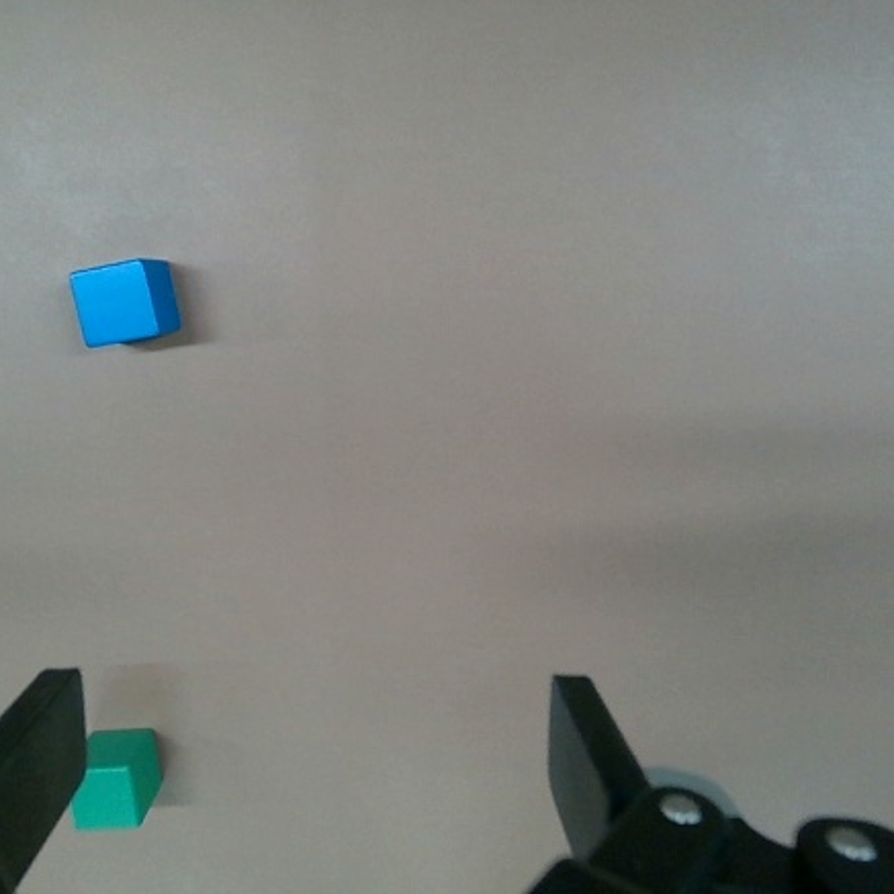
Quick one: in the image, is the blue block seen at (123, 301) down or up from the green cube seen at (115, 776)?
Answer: Up.
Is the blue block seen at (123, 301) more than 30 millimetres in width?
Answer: Yes.
